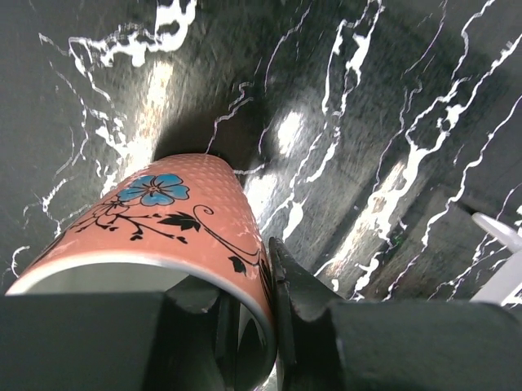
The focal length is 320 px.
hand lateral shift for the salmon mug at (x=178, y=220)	22 millimeters left
